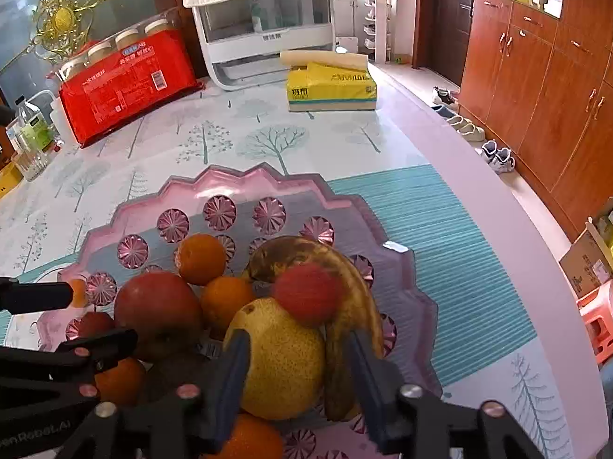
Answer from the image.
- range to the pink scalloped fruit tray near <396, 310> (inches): 6.0
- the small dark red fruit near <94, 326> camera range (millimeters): 158
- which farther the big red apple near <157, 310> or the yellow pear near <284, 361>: big red apple
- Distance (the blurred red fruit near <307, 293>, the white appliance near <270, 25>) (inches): 19.4
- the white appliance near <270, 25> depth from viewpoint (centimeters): 37.3
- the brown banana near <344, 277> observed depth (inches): 6.1
